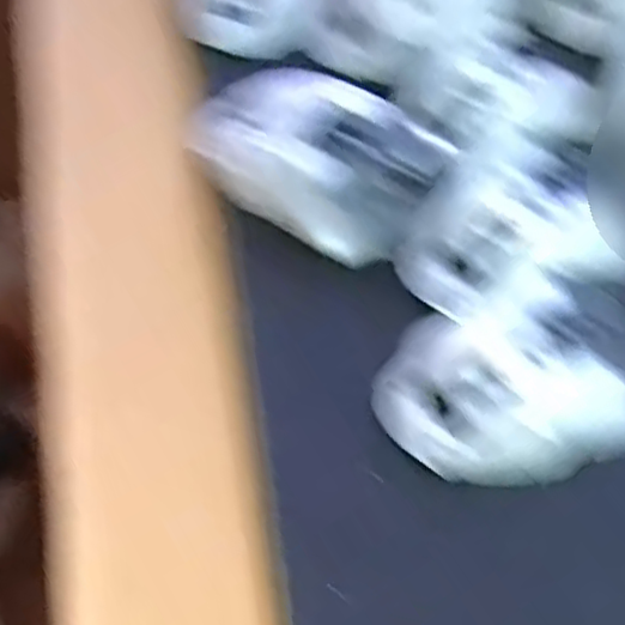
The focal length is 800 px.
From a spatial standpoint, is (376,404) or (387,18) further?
(387,18)

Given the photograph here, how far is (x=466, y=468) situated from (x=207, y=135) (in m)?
0.191

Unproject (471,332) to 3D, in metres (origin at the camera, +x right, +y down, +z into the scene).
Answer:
(0.060, 0.008, 0.302)

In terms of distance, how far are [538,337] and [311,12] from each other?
225mm

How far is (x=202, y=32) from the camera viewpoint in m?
0.422

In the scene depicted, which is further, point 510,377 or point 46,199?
point 510,377

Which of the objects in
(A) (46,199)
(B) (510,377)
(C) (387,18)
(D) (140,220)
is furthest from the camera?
(C) (387,18)

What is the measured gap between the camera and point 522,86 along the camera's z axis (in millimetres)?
369

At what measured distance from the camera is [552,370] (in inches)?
11.37

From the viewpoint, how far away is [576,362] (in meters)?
0.290

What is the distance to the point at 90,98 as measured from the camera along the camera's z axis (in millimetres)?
314

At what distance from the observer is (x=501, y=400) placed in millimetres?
291

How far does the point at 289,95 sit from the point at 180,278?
100 millimetres

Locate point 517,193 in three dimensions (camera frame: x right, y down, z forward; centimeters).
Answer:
(8.6, -5.0, 33.5)

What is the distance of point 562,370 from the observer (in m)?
0.289

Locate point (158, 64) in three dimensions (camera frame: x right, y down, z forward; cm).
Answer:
(-6.9, -11.3, 37.6)

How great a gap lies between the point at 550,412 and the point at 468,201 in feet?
0.326

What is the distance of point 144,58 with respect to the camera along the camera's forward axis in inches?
14.35

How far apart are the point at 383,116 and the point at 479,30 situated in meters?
0.070

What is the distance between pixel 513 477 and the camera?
0.296m

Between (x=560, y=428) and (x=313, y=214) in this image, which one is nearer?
(x=560, y=428)

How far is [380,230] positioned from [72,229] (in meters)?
0.130

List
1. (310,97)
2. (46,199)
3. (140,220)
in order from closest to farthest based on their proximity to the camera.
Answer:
(46,199) → (140,220) → (310,97)
